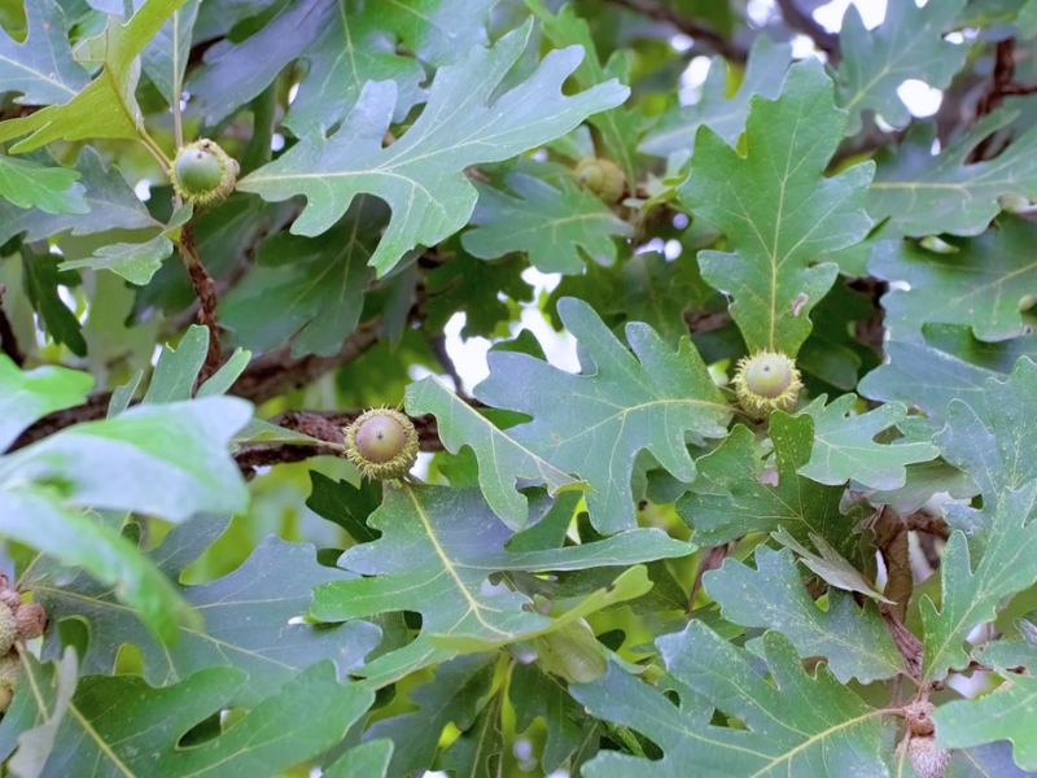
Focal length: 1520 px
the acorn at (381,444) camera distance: 52.6 cm.
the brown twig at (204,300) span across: 0.6 cm.
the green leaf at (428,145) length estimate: 13.7 cm.
